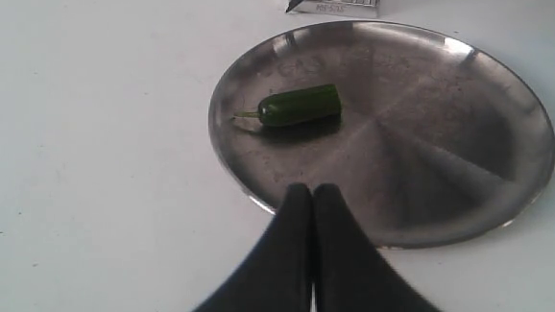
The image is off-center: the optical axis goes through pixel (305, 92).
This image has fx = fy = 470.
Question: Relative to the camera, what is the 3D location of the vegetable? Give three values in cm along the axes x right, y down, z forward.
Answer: (-0.4, 0.9, 35.6)

